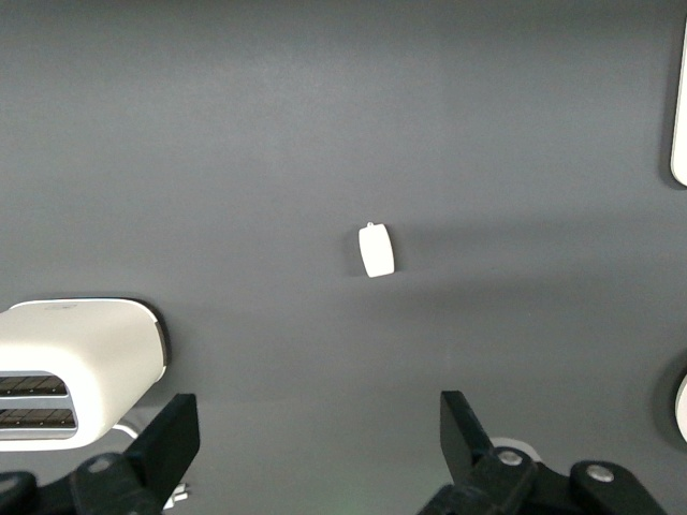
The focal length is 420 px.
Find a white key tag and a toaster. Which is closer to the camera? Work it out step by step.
White key tag: pixel (377, 250), depth ≈ 51.4 cm
Toaster: pixel (75, 365), depth ≈ 43.6 cm
Depths: 43.6 < 51.4
Closer: toaster
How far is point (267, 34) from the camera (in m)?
0.48
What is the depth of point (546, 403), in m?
0.59
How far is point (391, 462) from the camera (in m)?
0.63
